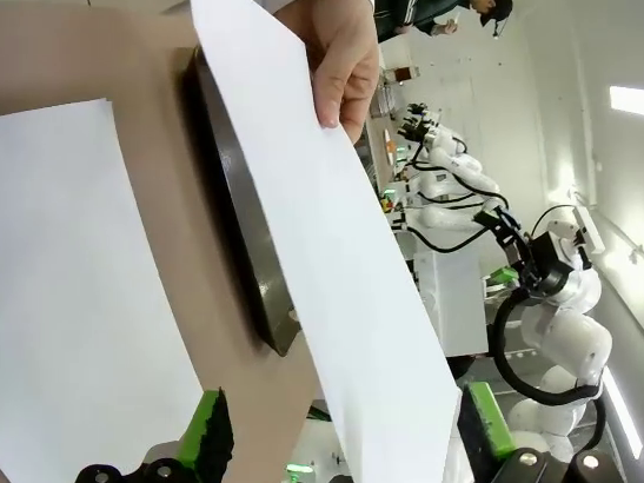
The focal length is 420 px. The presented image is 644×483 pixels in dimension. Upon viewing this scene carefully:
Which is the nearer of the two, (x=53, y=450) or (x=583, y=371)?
(x=53, y=450)

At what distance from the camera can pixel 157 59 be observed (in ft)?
1.29

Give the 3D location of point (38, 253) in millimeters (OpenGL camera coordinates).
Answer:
(-187, -5, -237)

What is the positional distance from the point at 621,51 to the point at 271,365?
379.7cm

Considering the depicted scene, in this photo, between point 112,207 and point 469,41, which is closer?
point 112,207

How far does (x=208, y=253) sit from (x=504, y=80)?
5.15m

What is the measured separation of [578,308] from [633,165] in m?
3.20

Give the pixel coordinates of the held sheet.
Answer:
[336, 291]

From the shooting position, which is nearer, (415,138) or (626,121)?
(415,138)

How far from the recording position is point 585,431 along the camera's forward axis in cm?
347.8

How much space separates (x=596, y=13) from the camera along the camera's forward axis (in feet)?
9.44

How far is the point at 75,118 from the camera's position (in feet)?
0.92

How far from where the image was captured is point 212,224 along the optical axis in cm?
46.5

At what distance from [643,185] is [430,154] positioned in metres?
2.14

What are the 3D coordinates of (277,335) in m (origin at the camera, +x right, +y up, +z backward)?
(-0.062, -0.128, -0.573)

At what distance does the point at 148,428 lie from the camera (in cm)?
30.8

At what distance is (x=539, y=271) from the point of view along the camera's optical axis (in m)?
0.55

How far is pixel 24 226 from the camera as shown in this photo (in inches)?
8.97
